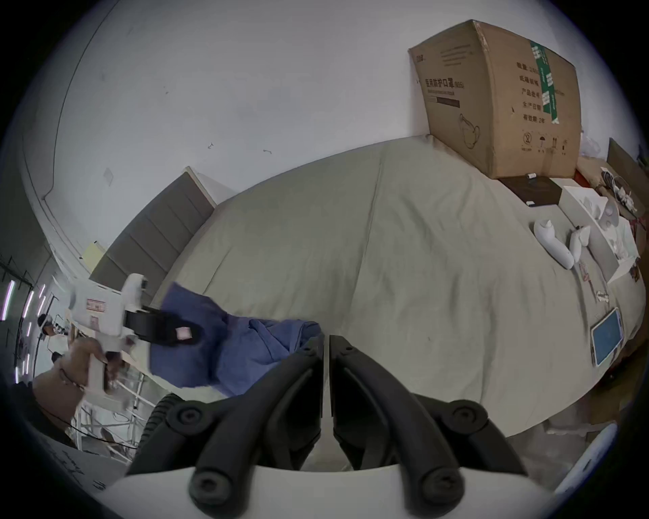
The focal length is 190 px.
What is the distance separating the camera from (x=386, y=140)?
0.89 m

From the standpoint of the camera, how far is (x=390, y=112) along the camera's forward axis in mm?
766

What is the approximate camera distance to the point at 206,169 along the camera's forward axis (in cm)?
106.5

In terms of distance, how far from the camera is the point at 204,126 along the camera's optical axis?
33.08 inches

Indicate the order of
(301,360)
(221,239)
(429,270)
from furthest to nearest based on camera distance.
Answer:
(221,239) → (429,270) → (301,360)

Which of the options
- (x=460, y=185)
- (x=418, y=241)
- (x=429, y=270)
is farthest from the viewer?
(x=460, y=185)

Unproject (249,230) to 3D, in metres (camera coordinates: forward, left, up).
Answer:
(0.681, 0.281, 0.110)

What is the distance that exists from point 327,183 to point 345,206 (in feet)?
0.69

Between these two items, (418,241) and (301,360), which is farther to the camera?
(418,241)

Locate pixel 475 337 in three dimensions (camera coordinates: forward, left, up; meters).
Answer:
(0.208, -0.219, -0.113)

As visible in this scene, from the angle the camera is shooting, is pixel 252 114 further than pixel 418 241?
Yes

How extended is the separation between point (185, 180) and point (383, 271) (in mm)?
1359

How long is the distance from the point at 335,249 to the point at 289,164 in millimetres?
850

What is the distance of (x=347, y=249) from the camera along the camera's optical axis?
16.56 inches

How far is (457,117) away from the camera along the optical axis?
46.1cm

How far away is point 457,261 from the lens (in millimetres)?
299

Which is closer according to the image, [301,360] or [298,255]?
[301,360]

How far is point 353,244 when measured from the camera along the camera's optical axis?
42.6 centimetres

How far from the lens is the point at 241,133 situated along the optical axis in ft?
2.96

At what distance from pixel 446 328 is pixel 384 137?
101.0 cm

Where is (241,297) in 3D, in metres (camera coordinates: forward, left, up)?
(0.446, 0.208, -0.093)

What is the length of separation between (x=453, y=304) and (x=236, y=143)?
126.9cm

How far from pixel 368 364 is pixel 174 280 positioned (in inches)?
37.21
